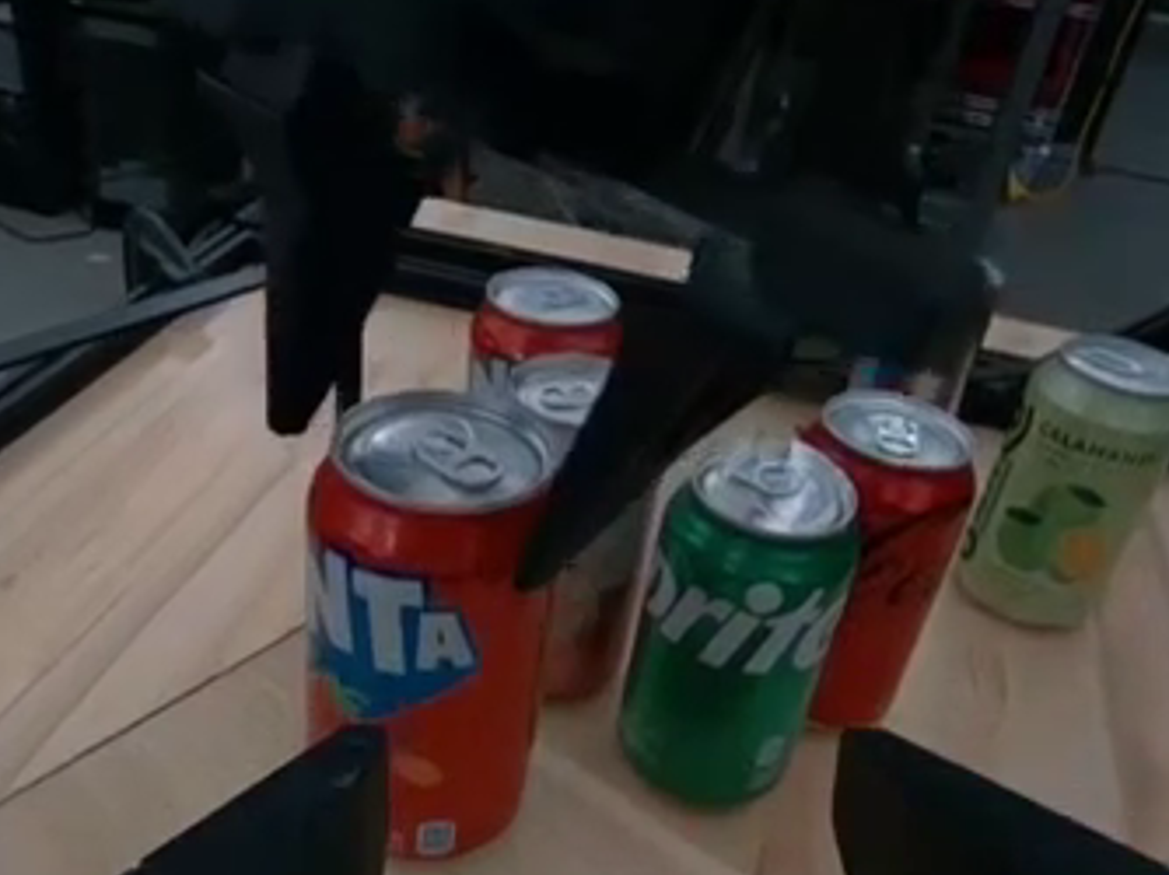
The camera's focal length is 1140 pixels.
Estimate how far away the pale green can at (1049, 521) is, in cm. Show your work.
Real size ≈ 13.3 cm
Opposite edges: (1001, 618), (1139, 343)
Apparent size = √((1139 - 1001)² + (618 - 343)²) = 308 px
Distance = focal length · real size / apparent size = 1140 · 13.3 / 308 = 49.2 cm
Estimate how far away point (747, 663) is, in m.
0.37
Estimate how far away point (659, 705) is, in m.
0.40
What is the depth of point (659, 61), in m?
0.18
